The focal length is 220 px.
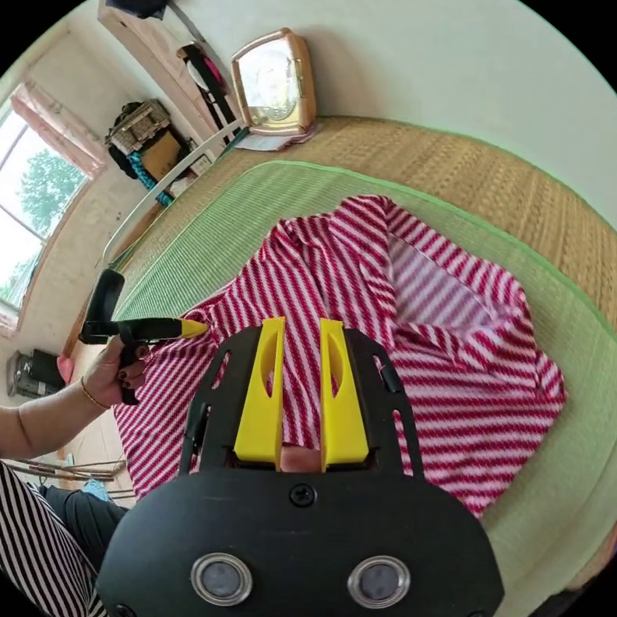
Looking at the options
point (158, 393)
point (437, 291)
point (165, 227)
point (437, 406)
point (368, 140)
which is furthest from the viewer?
point (165, 227)

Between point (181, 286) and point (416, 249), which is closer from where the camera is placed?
point (416, 249)

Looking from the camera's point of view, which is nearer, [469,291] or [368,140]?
[469,291]

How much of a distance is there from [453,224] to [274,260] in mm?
235

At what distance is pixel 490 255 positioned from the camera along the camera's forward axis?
20.2cm

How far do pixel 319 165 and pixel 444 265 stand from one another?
0.31 m

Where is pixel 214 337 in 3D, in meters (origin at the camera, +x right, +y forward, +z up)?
(-0.124, 0.272, -0.037)

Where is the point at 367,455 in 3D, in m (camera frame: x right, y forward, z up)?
(0.019, 0.058, -0.045)

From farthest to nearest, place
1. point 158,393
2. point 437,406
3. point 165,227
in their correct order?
point 165,227 → point 158,393 → point 437,406

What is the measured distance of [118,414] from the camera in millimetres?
289

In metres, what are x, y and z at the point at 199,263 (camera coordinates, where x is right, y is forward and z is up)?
(-0.200, 0.376, 0.086)

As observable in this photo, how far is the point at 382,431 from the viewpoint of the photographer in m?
0.06

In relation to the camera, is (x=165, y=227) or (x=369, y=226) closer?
(x=369, y=226)

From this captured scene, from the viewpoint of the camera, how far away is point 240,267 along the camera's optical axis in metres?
0.33

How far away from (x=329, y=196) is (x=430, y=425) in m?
0.33

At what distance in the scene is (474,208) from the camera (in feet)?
0.76

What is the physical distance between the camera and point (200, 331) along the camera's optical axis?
25.9 cm

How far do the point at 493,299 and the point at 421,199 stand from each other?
0.17m

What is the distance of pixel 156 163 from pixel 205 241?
160.2 cm

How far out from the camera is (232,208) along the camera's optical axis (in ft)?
1.38

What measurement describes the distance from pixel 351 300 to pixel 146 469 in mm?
388

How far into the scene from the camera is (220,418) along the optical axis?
64 millimetres

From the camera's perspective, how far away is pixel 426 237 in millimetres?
234
